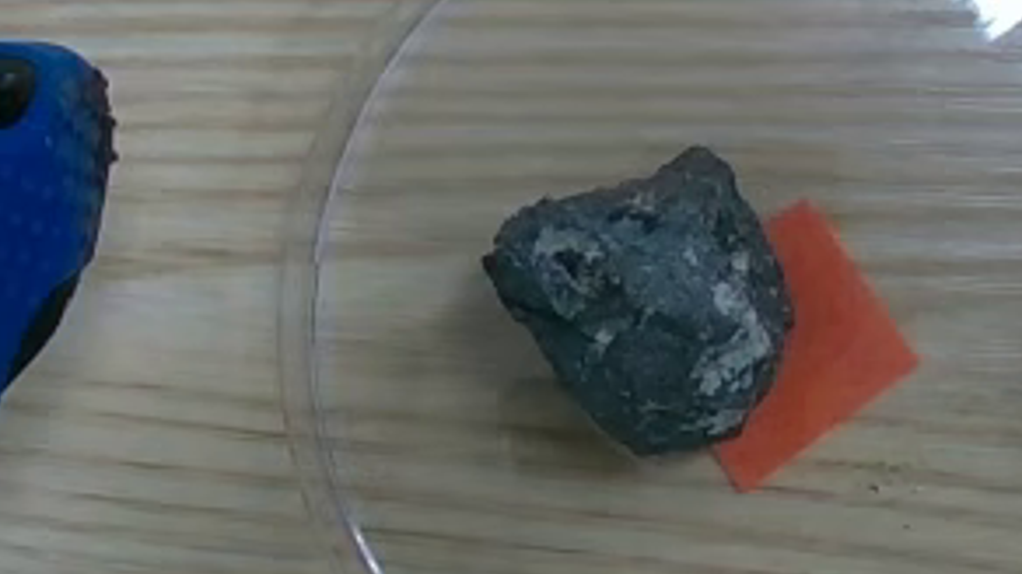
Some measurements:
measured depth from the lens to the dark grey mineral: 11.5cm
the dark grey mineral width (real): 2.1cm
